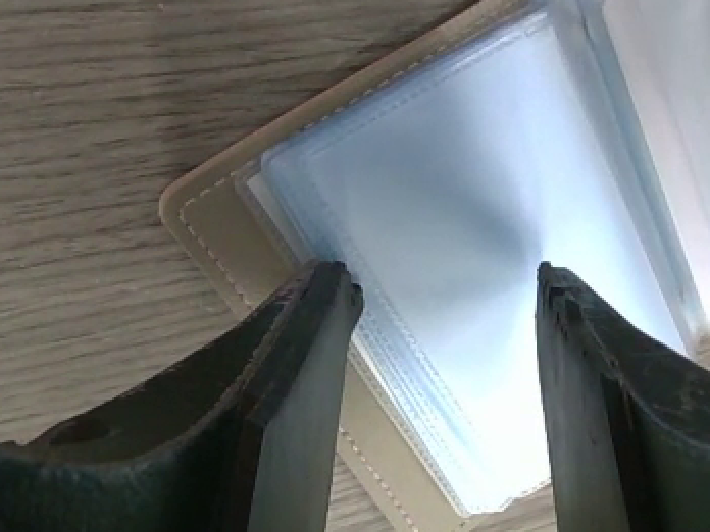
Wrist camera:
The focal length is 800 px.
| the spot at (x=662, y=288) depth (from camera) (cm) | 17.2 |
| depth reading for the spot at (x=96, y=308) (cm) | 14.8 |
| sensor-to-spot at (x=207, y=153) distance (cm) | 14.1 |
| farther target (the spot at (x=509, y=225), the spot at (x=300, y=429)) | spot at (x=509, y=225) |
